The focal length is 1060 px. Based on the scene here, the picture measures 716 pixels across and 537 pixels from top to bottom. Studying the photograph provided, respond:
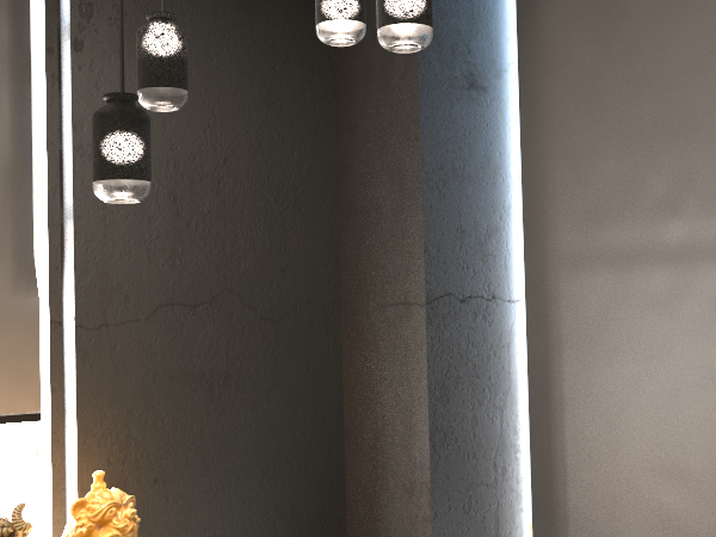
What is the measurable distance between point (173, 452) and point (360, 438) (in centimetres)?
76

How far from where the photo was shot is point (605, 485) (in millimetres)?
3638

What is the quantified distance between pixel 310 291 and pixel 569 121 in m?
1.30

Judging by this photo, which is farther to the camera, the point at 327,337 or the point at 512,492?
the point at 327,337

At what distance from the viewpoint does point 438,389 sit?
3877 mm

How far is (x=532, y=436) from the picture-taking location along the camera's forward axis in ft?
13.1

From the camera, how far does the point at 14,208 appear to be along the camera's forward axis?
13.4 feet

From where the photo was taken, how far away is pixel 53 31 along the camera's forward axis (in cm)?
417

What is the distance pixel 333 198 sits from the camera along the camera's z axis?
4469 millimetres

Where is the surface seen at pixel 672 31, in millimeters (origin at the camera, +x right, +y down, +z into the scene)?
(1003, -755, 3332)

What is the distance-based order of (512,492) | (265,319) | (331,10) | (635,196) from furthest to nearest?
(265,319)
(512,492)
(635,196)
(331,10)

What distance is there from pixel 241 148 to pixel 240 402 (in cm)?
102

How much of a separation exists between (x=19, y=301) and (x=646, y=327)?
7.62 feet

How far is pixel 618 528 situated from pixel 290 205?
1.82 m

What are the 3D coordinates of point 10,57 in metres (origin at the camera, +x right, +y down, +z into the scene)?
(-1.34, -0.81, 4.09)

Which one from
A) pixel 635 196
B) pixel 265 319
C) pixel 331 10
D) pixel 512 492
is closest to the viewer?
pixel 331 10

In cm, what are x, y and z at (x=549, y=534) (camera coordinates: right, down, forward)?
(71, 99, 392)

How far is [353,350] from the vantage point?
437cm

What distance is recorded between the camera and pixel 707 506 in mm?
3227

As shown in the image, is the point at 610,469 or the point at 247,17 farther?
the point at 247,17

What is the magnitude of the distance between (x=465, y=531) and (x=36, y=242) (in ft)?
6.76

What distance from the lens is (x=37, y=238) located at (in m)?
4.30

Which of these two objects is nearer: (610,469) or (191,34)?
(610,469)
